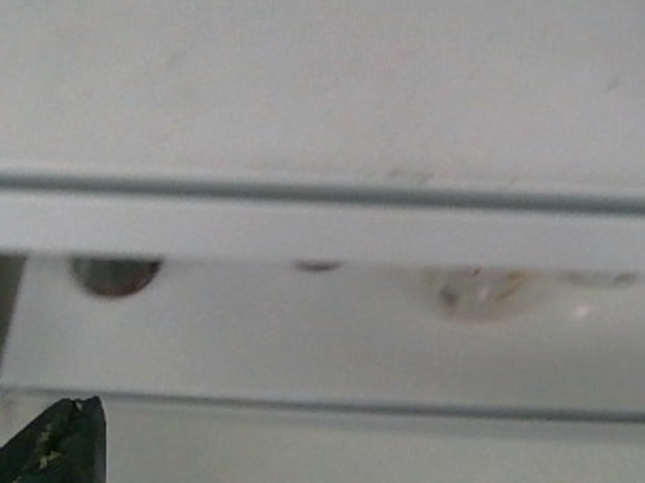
**How far away from the viewer does pixel (368, 191) sit? Give it in inches.**
I'd say 11.4 inches.

**From where this photo was taken, how far away is pixel (211, 81)? Give it in inches.**
Estimated at 12.2 inches.

**camera to pixel (270, 90) distance pls
Give it in inches.**
It's about 12.1 inches away.

**Which one is more distant from the lens: pixel (124, 142) or pixel (497, 308)?**
Probably pixel (497, 308).

**What's the distance to pixel (238, 225) from the camera position? Give it in inches.**
Its depth is about 11.3 inches.

